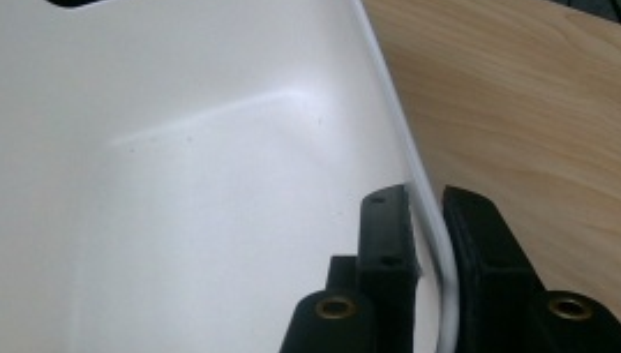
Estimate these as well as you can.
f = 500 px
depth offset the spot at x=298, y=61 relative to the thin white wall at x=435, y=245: 19.7cm
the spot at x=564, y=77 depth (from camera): 28.3cm
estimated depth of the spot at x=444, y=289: 8.3cm
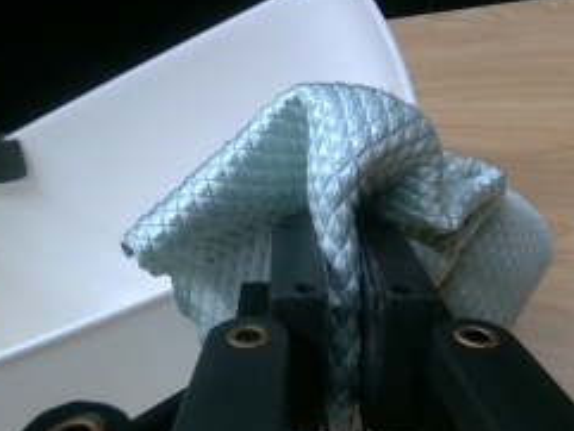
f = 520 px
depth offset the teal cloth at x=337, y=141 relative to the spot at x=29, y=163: -20.6cm
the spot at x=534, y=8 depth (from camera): 43.5cm
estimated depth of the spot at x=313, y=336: 7.6cm
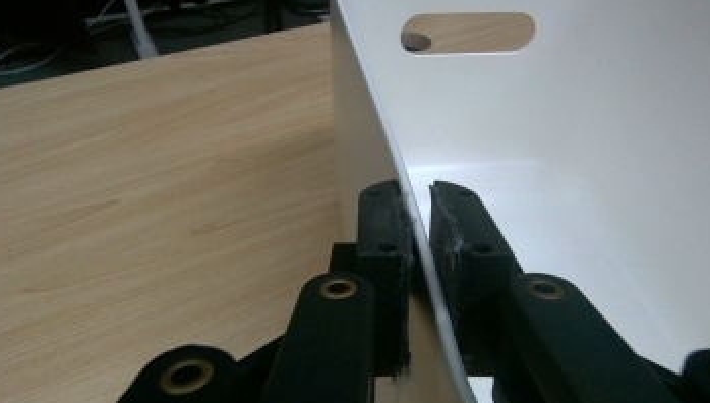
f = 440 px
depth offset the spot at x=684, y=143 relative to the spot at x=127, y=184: -8.6cm
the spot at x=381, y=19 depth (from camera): 26.5cm
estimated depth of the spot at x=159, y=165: 32.8cm
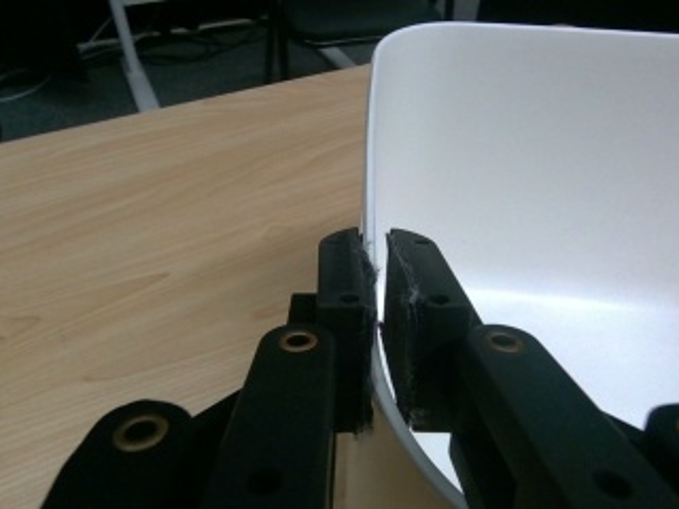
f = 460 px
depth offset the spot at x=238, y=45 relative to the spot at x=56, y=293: 164.0cm
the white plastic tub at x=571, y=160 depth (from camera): 24.0cm
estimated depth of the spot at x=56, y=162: 35.1cm
